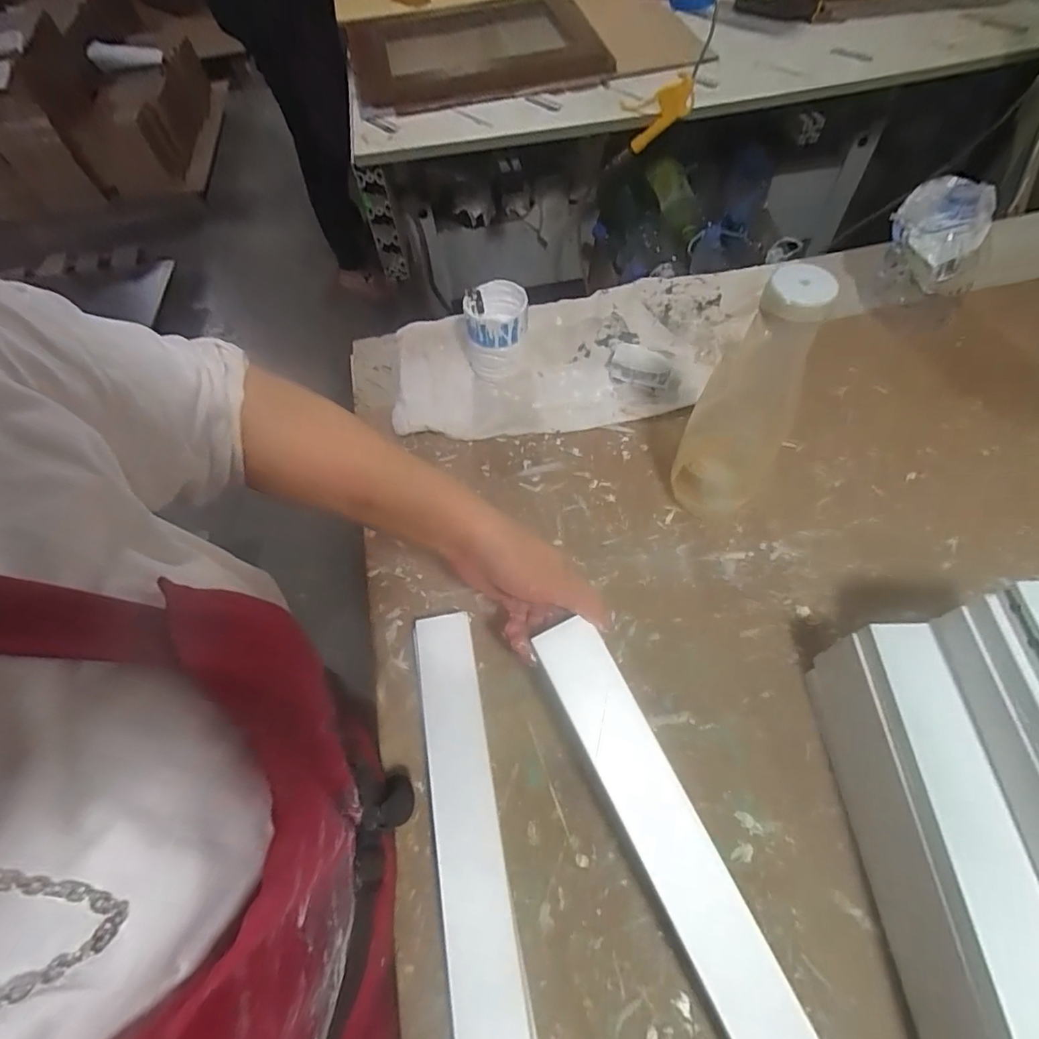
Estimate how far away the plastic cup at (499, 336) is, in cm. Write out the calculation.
Opposite edges: (495, 279), (495, 380)
True size ≈ 10.9 cm
Apparent size = 380 - 279 = 101 px
Focal length ≈ 530 px
Distance from the camera = focal length · true size / apparent size = 530 · 10.9 / 101 = 57.2 cm
